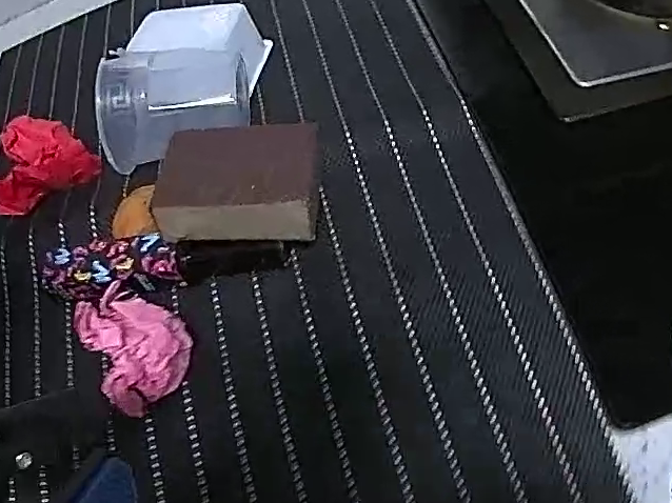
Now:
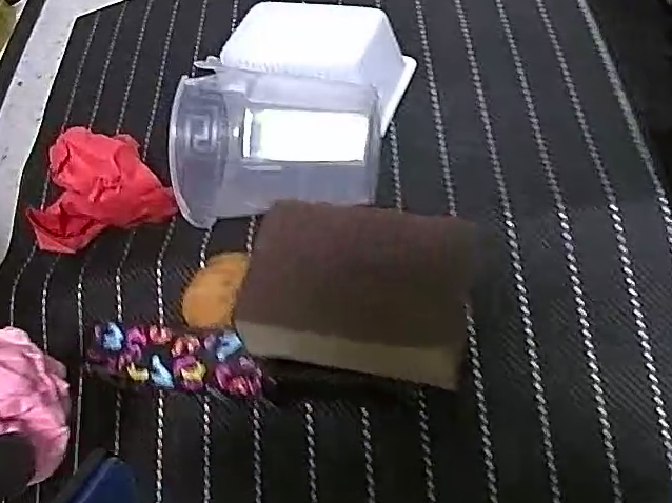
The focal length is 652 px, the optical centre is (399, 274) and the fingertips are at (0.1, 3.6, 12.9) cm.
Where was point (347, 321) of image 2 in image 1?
[233, 193]
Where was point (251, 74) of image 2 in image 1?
[150, 53]
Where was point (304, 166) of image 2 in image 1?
[195, 109]
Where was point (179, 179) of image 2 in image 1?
[105, 134]
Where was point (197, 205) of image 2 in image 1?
[119, 154]
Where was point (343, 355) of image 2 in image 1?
[233, 221]
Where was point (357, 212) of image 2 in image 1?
[235, 129]
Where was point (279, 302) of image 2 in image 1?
[184, 189]
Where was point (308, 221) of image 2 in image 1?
[200, 139]
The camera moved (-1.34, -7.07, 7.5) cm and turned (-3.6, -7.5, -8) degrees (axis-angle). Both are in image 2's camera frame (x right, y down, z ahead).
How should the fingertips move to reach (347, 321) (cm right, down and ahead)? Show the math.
Same point in image 1: (233, 193)
Lens distortion: small
With the camera's turn undone = (233, 193) rotated by (3.6, 7.5, 8) degrees = (335, 137)
Disparity in y = 137 - 321 = -184 px
Pixels from centre = 137 - 274 = -137 px
Depth = (focal length * move down - pixels from centre * move ahead) / disparity = (652 * (-7.07) - (-137) * 7.5) / (-184) = (-4609.64 - (-1027.5)) / (-184) = -3582.14 / (-184) = 19.5 cm
Right of the camera = (x - centre x) * depth / focal length = (347 - 399) * 19.5 / 652 = -1.6 cm
Down from the camera = (y - centre y) * depth / focal length = (321 - 274) * 19.5 / 652 = 1.4 cm
From the fingertips = (right, down, depth) - fingertips = (-1.6, 1.4, 19.5) - (0.1, 3.6, 12.9) = (-1.7, -2.2, 6.6) cm
Between the fingers? no
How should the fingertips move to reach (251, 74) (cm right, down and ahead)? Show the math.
Same point in image 1: (150, 53)
Lens distortion: too large to triangulate
Depth ~ 22.8 cm
Right of the camera ~ -5.5 cm
Down from the camera ~ -7.4 cm
From the fingertips = (right, down, depth) - fingertips = (-5.5, -7.4, 22.8) - (0.1, 3.6, 12.9) = (-5.6, -11.0, 9.9) cm
Between the fingers? no
